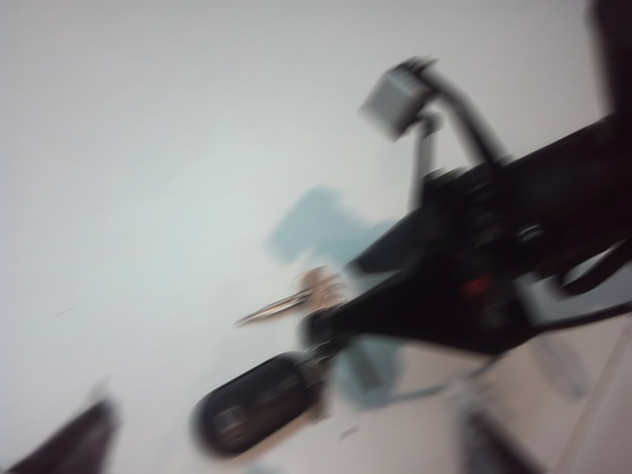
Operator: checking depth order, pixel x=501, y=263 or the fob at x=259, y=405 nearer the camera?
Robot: Comparing how far pixel x=501, y=263 and the fob at x=259, y=405 are from the camera, the nearer is pixel x=501, y=263.
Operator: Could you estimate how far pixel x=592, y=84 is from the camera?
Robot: The camera sees pixel x=592, y=84 at a depth of 59.8cm.
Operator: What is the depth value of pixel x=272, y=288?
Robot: The depth at pixel x=272, y=288 is 29.6cm.
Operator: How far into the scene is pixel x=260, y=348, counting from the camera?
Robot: Relative to the camera, pixel x=260, y=348 sits at a depth of 27.1cm.
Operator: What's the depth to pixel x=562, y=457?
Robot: Pixel x=562, y=457 lies at roughly 28.6cm from the camera.
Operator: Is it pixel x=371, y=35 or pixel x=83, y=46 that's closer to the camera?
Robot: In the comparison between pixel x=371, y=35 and pixel x=83, y=46, the closer to the camera is pixel x=83, y=46.
